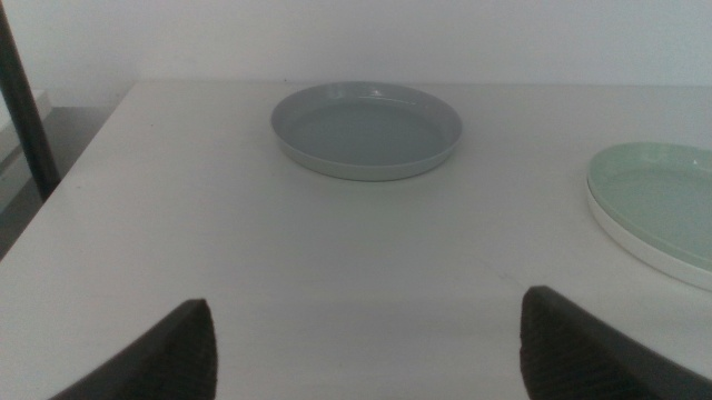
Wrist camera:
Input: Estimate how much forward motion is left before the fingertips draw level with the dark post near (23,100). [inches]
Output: 11.3 in
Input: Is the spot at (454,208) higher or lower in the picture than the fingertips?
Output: higher
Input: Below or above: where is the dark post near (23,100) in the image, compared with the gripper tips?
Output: above
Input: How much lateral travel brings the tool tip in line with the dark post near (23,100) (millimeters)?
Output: left by 256 mm
